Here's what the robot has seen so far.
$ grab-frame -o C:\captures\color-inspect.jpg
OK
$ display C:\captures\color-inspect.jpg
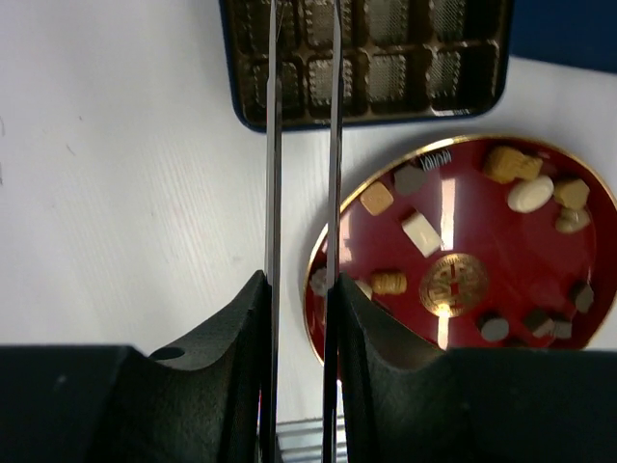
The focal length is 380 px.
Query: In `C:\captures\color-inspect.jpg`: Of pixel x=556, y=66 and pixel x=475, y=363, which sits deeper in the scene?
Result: pixel x=556, y=66
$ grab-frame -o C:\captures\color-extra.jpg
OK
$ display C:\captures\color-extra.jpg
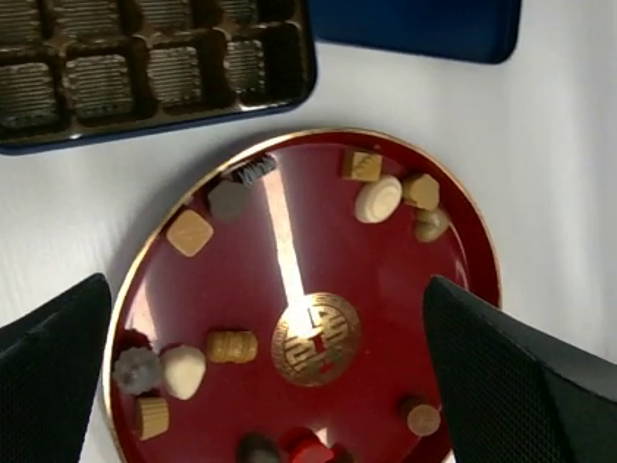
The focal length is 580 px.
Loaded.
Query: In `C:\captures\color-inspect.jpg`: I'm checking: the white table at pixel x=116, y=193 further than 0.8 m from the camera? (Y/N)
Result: N
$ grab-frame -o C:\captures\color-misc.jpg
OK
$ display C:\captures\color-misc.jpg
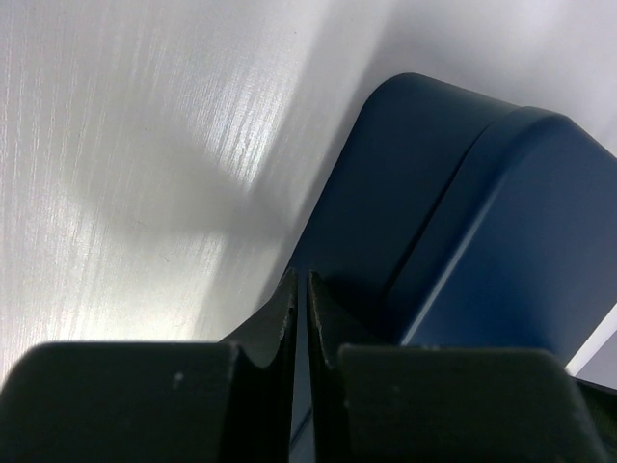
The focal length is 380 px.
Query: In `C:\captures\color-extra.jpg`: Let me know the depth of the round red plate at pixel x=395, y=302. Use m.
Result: 0.441 m
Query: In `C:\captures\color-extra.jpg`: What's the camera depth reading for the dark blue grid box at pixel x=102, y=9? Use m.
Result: 0.313 m
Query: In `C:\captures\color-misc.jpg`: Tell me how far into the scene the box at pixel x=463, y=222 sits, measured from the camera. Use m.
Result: 0.106 m
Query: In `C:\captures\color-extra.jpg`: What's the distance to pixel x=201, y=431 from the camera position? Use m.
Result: 0.387 m
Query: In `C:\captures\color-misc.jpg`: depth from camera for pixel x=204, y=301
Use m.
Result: 0.160 m
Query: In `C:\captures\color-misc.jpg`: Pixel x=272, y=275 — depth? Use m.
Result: 0.170 m
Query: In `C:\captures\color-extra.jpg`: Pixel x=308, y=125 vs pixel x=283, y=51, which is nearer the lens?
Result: pixel x=283, y=51
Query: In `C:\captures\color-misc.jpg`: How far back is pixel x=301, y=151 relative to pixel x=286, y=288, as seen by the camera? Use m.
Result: 0.023 m
